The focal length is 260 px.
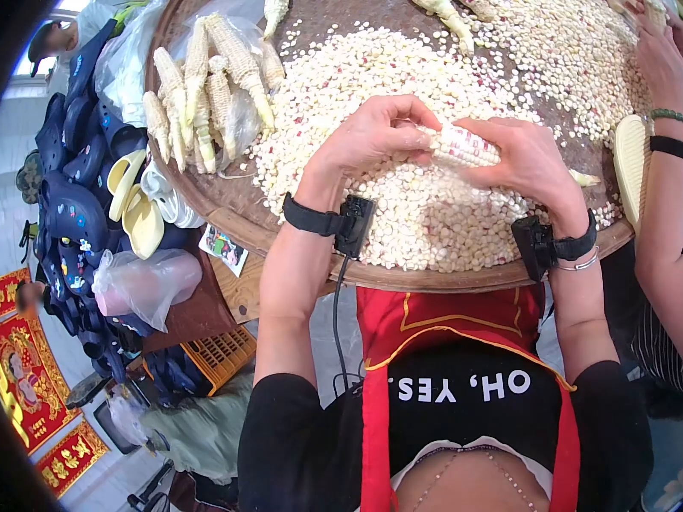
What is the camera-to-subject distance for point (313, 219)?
0.258 metres

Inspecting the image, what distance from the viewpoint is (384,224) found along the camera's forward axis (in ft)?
1.043

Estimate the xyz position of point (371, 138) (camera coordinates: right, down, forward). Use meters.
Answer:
(0.025, -0.103, 0.213)

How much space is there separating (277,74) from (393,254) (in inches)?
12.94

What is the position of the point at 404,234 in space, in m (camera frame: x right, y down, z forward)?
(0.077, -0.026, 0.311)

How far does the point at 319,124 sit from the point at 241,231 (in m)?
0.182

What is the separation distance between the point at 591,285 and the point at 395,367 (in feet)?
0.774

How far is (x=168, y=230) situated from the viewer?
0.461 metres

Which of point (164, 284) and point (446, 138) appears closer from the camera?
point (446, 138)

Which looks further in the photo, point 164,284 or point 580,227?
point 164,284

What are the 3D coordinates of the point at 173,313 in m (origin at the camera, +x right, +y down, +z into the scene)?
(-0.443, 0.149, 0.568)

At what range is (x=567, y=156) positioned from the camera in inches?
8.81

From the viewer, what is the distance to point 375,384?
219mm

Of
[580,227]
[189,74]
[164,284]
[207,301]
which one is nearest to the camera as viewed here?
[580,227]

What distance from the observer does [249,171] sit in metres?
0.389

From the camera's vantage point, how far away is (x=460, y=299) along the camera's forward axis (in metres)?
0.380

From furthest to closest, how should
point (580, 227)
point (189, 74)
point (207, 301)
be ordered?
point (207, 301) → point (189, 74) → point (580, 227)

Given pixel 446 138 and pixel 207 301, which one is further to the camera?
pixel 207 301

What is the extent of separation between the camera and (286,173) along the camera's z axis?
35.4 cm

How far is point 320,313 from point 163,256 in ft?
2.707

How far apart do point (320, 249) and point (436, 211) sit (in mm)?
140

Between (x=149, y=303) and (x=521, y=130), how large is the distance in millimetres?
537

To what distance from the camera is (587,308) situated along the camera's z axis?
7.55 inches
